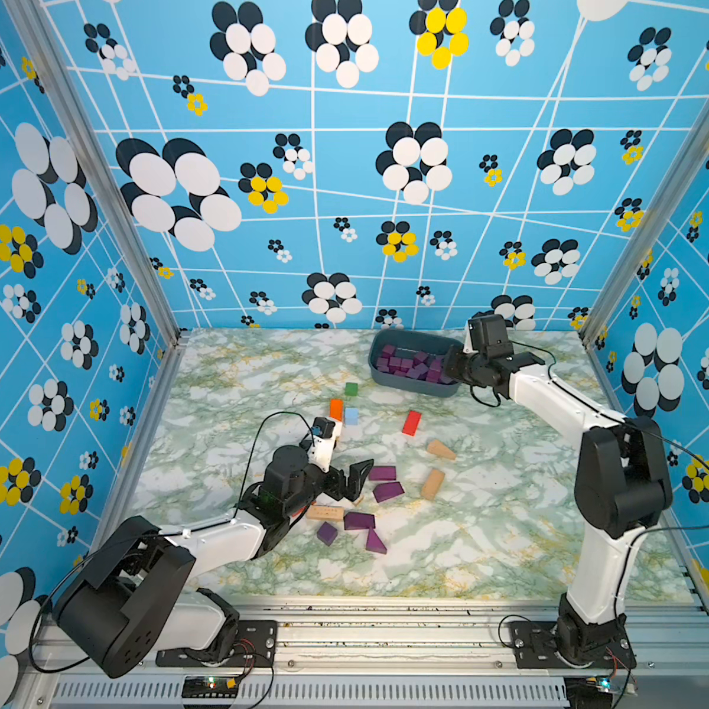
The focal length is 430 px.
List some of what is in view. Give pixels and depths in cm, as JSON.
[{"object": "purple cube", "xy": [327, 534], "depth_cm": 86.3}, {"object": "red brick", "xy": [412, 418], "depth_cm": 104.9}, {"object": "purple triangle block", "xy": [374, 543], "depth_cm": 84.5}]
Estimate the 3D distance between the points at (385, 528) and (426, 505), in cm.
10.1
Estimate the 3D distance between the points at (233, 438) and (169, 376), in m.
0.30
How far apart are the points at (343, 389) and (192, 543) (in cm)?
64.7
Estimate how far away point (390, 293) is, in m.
1.17
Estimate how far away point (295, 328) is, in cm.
123.6
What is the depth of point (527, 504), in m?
0.92
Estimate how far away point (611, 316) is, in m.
1.17
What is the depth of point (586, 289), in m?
1.15
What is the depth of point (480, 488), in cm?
94.2
